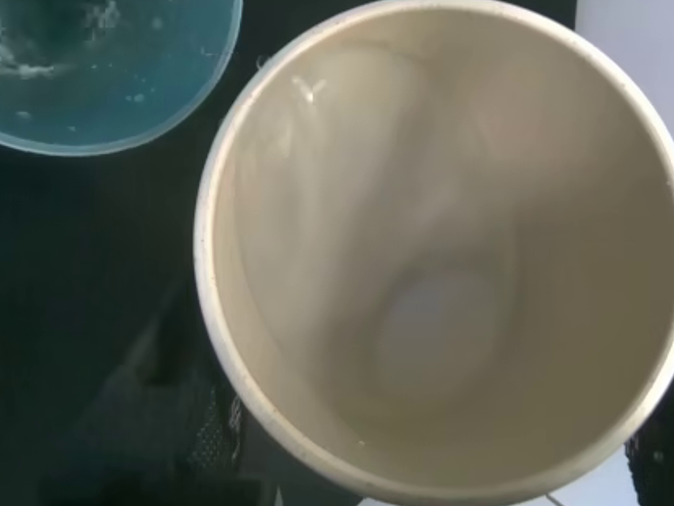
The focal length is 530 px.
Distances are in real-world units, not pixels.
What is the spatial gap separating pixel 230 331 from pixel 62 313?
0.197 m

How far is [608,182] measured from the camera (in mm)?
88

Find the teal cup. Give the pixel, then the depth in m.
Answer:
(67, 47), 0.183 m

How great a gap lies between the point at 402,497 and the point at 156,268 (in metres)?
0.216

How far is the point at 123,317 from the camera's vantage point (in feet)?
0.841

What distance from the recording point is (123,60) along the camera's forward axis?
160 mm

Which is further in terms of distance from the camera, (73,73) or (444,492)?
(73,73)

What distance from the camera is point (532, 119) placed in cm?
9.6

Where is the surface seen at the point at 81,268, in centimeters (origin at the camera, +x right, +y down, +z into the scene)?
(-10.9, 0.7, 23.6)

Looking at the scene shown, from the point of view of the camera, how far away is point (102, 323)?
0.825 ft

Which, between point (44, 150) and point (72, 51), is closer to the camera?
point (44, 150)

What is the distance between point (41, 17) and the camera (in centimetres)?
18.0

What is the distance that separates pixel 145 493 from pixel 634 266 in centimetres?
7.9

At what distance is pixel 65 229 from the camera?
8.90 inches

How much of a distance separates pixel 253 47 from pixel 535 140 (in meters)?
0.179

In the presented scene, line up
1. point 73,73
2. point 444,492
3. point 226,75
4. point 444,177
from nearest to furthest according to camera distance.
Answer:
point 444,492 → point 444,177 → point 73,73 → point 226,75

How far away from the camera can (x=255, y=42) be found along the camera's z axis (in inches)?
9.57

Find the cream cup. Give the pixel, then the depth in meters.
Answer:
(447, 242), 0.118 meters

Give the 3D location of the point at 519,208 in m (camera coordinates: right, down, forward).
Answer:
(0.039, -0.010, 0.110)
